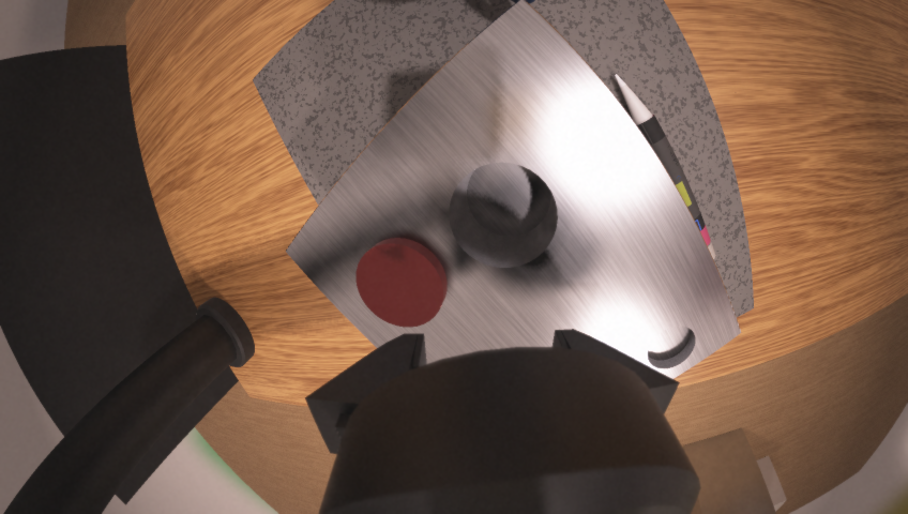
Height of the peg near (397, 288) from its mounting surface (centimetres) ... 0.8cm
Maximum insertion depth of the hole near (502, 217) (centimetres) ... 4.3cm
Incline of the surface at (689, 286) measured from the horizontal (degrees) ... 0°
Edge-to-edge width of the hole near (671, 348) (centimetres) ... 2.9cm
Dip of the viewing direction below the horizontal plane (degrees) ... 64°
